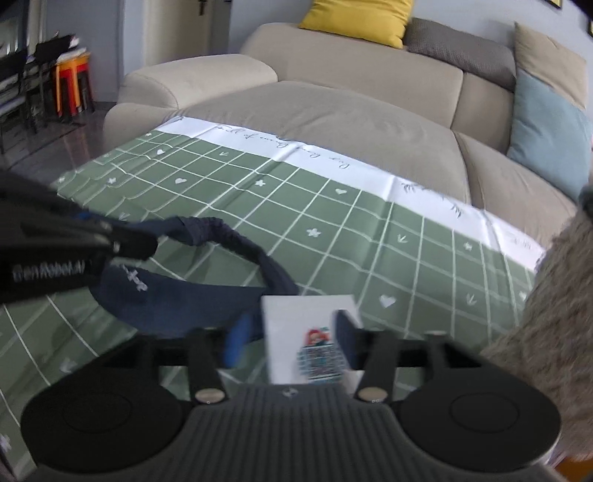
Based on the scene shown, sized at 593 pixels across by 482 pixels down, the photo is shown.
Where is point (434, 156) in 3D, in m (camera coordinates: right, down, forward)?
(0.312, -0.203, 0.525)

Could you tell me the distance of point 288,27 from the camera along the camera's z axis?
923 millimetres

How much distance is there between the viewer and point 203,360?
0.072 meters

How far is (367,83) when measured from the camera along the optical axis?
899 mm

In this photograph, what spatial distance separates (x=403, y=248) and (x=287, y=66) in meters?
1.044

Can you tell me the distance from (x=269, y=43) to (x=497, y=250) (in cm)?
117.9

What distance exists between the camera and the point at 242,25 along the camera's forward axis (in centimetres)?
112.1

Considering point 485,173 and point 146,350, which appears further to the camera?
point 485,173

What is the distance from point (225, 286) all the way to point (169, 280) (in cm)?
4.6

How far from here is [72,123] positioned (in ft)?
5.453

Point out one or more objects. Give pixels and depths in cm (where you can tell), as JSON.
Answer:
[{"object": "cap", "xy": [174, 300], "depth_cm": 19.0}, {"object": "white tissue pack", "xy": [308, 333]}]

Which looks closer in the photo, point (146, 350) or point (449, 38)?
point (146, 350)

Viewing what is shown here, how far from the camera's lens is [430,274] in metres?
0.261

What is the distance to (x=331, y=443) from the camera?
0.129ft

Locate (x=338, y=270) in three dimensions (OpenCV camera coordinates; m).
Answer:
(0.043, 0.019, 0.251)

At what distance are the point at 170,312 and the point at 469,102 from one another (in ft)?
3.768

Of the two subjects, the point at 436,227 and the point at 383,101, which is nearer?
the point at 436,227

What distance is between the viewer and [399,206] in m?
0.348
